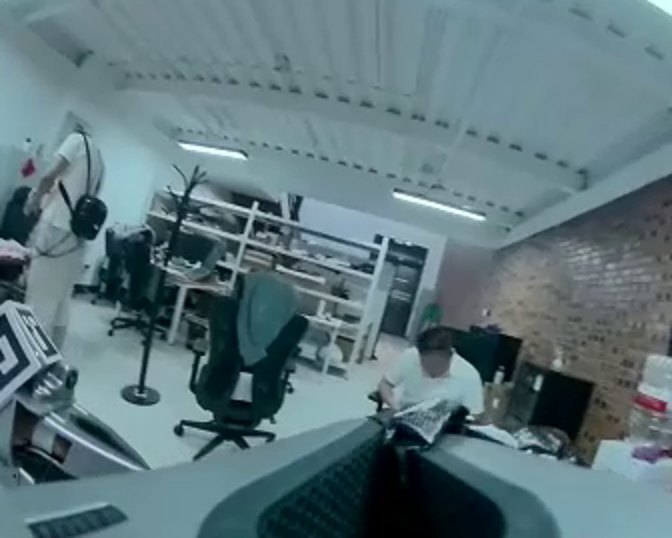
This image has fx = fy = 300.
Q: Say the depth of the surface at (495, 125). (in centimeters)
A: 218.2 cm.
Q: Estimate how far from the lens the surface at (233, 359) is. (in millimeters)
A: 1483 mm.
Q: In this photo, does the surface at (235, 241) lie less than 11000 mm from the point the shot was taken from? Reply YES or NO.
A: YES.
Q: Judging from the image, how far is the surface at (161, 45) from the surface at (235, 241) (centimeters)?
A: 275.1 cm.
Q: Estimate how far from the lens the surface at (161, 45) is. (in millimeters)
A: 2448 mm.
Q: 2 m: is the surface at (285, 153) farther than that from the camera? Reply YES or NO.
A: YES.
